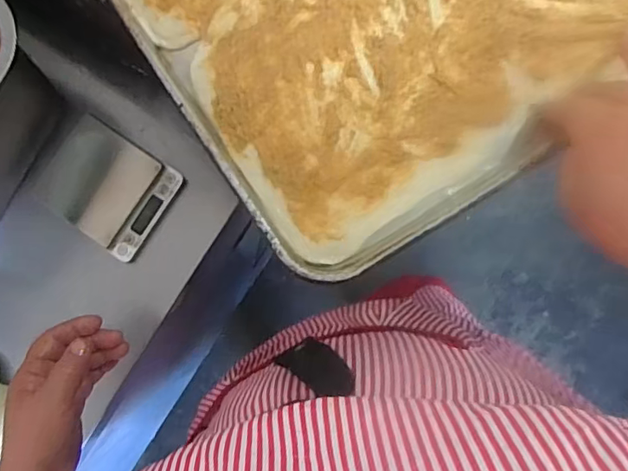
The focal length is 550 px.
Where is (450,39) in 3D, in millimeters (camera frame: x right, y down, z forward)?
(85, -128, 401)

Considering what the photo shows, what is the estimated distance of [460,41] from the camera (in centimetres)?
40.0

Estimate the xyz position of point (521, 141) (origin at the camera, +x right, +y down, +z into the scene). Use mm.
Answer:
(130, -59, 397)

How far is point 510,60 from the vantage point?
15.75 inches

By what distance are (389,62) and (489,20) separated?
0.223 ft

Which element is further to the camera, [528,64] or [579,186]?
[528,64]

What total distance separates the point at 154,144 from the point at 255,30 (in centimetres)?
21.4

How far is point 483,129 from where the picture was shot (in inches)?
15.63

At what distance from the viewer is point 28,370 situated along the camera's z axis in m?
0.383

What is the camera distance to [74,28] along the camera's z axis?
57.8 centimetres

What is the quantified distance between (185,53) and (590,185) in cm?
26.5

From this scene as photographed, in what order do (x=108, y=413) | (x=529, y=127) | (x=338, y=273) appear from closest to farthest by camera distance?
(x=338, y=273) < (x=529, y=127) < (x=108, y=413)

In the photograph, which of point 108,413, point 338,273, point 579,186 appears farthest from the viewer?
point 108,413

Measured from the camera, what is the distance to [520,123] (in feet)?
1.302

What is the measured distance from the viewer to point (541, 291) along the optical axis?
1349 millimetres

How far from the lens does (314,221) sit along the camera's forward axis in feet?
1.241

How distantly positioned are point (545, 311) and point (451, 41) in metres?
1.080

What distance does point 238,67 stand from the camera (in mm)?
387

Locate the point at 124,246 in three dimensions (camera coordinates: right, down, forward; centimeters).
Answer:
(-19.1, 1.1, 52.9)

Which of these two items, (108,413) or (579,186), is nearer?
(579,186)

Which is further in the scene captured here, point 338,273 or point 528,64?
point 528,64

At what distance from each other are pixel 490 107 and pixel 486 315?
1.040 meters
